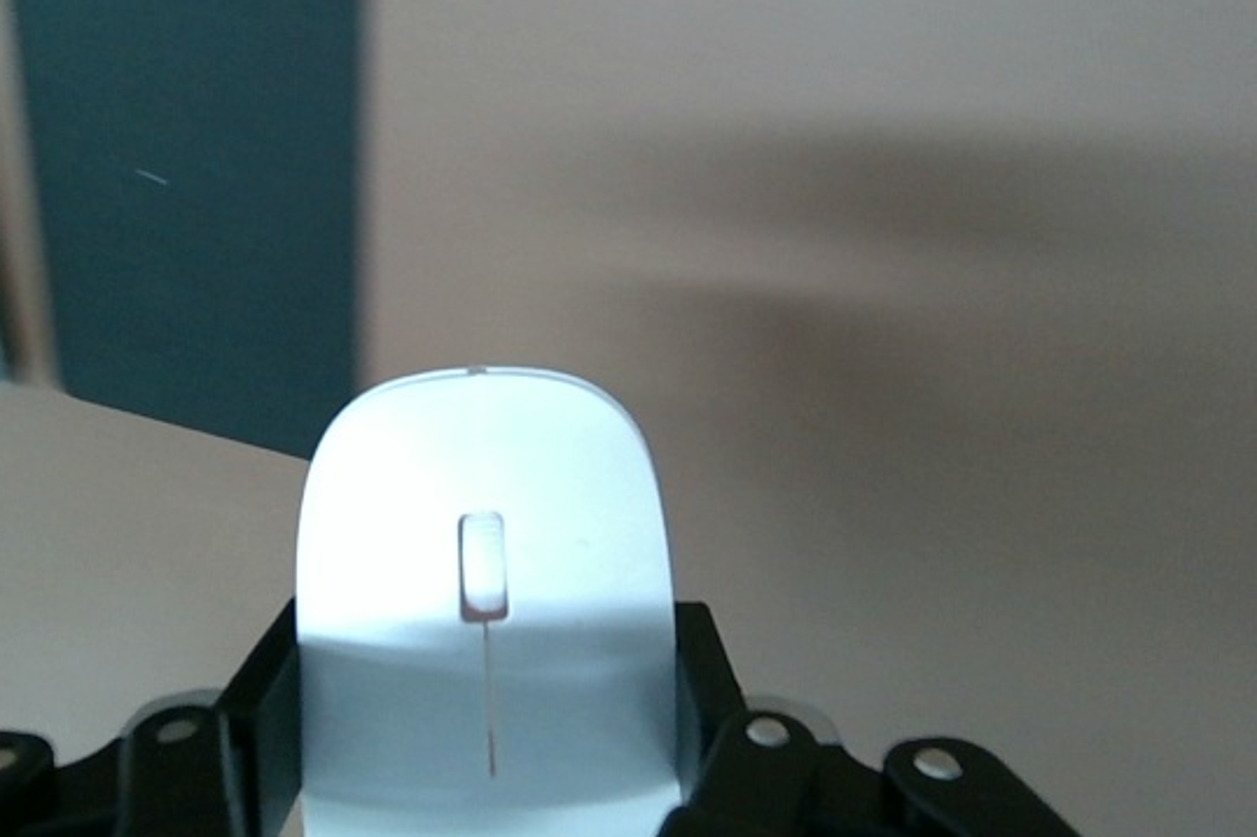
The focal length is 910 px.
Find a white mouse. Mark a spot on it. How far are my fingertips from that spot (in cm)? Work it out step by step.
Where the fingertips would meet: pixel (497, 642), depth ≈ 16.4 cm
White mouse: pixel (487, 639), depth ≈ 13.8 cm
Ahead = object depth − fingertip depth = 13.8 − 16.4 = -2.6 cm
Right of the fingertips ≈ 0.0 cm
Down from the fingertips ≈ -1.1 cm
Total distance = √(ahead² + right² + down²) = √((-2.6)² + 0.0² + (-1.1)²) = 2.8 cm
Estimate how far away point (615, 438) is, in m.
0.14
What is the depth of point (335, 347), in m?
0.37
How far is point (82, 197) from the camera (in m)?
0.38
